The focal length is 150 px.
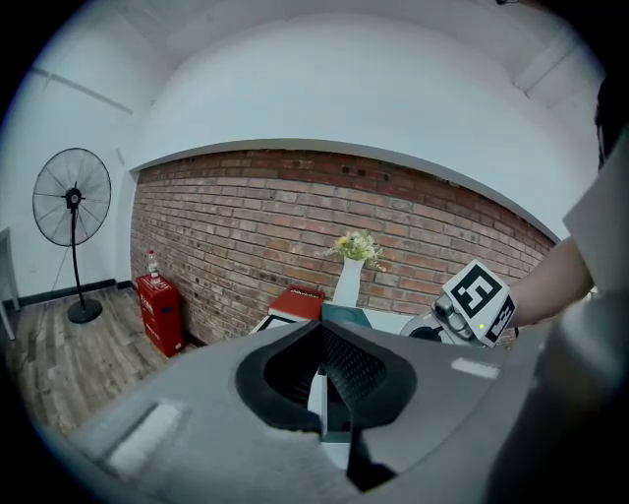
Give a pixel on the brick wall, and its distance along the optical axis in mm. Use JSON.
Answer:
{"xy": [247, 225], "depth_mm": 742}

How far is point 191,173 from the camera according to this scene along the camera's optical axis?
80.7 cm

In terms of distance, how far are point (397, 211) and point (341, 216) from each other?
26.1 cm

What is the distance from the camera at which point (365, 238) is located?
58.3cm

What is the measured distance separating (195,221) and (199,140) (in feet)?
1.681

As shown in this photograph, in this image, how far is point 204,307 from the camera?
838mm

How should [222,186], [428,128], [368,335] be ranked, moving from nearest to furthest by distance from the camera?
[368,335] → [428,128] → [222,186]

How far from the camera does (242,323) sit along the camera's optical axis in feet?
2.580

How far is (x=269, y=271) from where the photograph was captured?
2.401 ft

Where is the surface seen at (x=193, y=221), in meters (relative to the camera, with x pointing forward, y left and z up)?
(0.813, 0.819, 0.174)

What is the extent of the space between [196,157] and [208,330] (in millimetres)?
1257

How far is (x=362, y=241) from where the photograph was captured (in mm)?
526

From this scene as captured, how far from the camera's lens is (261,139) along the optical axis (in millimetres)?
560

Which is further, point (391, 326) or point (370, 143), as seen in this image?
point (391, 326)

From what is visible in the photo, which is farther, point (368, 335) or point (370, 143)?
point (370, 143)

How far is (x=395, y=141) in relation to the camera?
46.9 cm

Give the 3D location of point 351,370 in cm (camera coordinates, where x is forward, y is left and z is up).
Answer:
(6.6, -1.9, -6.6)

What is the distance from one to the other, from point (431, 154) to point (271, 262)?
0.870m

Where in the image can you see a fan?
(70, 203)
